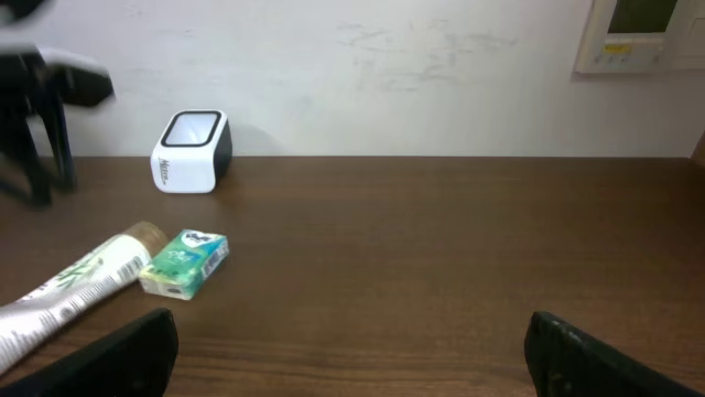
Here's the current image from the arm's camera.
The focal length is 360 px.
In a depth map where nearer surfaces are rendered brighter, which of the white barcode scanner or the teal packet at column 180, row 269 would appear brighter?
The teal packet.
If fog creeps into the image from the top edge, which of the teal packet at column 180, row 269 or the white barcode scanner is swallowed first?
The white barcode scanner.
Cutting a taut straight cable from the camera to each object, which object, the white barcode scanner or the teal packet at column 180, row 269, gets the shorter cable?
The teal packet.
Counting pixel columns from the left edge, does the white barcode scanner come after the middle column?
No.
